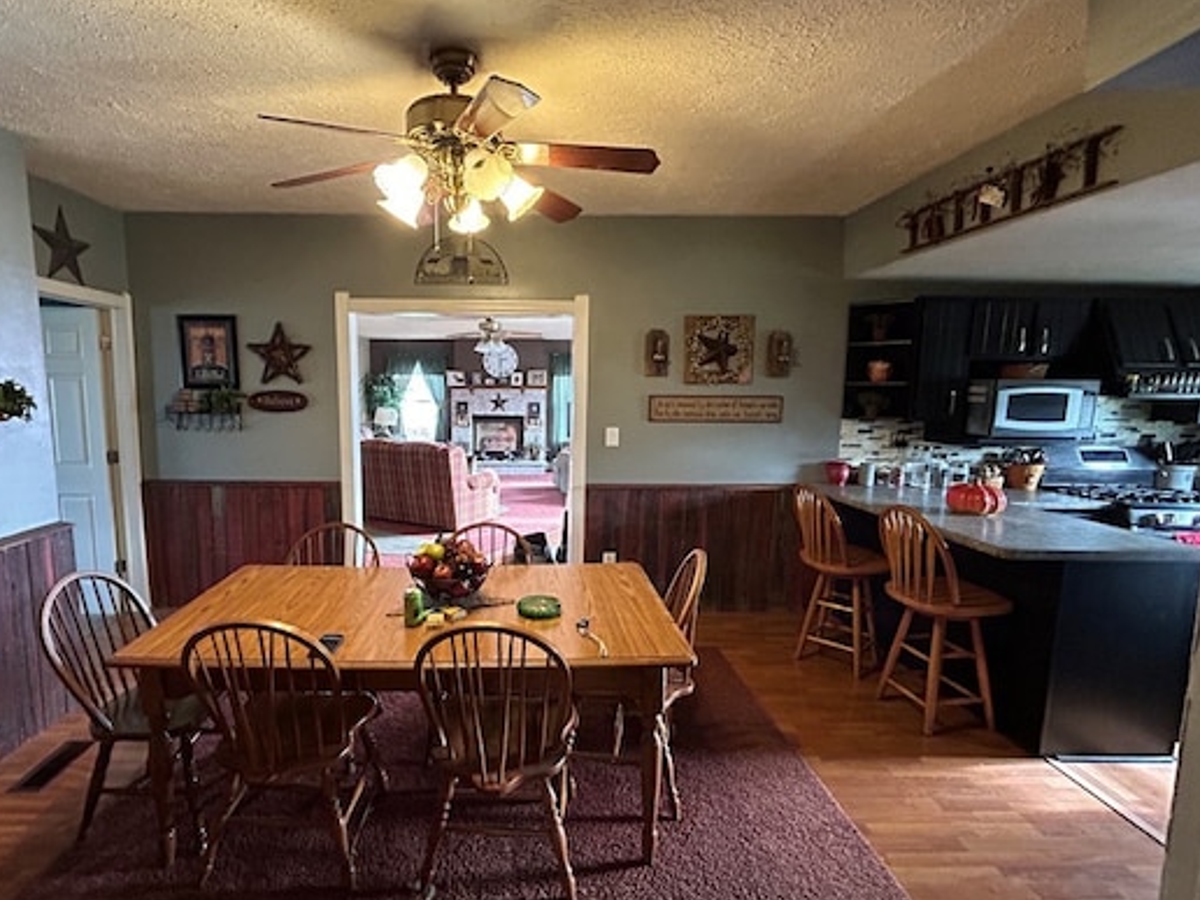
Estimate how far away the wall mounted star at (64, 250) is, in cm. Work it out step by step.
Edges: (60, 205), (82, 285)
Real size ≈ 41.6 cm
Size in pixels = √((82 − 60)² + (285 − 205)²) = 83 px
Focal length ≈ 680 px
Depth = focal length × real size / size in pixels = 680 × 41.6 / 83 = 340.8 cm
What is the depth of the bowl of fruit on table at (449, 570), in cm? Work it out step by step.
Edges: (407, 567), (491, 567)
Real size ≈ 28.1 cm
Size in pixels = 491 − 407 = 84 px
Depth = focal length × real size / size in pixels = 680 × 28.1 / 84 = 227.5 cm
